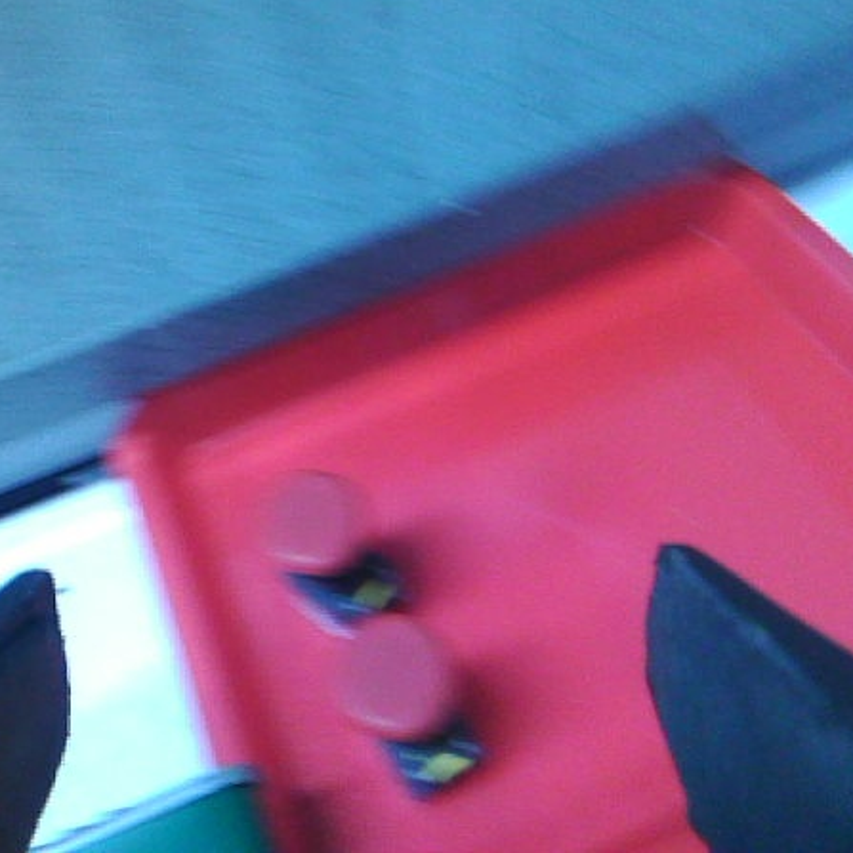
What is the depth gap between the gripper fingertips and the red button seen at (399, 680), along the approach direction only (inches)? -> ~5.3 in
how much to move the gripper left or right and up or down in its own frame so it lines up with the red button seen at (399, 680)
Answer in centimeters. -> 1.2 cm to the right, 11.6 cm down
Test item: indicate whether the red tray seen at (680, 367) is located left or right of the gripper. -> Right
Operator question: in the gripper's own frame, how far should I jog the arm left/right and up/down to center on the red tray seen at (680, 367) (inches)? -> 5.6 in to the right, 2.9 in down
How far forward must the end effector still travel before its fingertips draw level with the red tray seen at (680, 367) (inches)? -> ~11.7 in
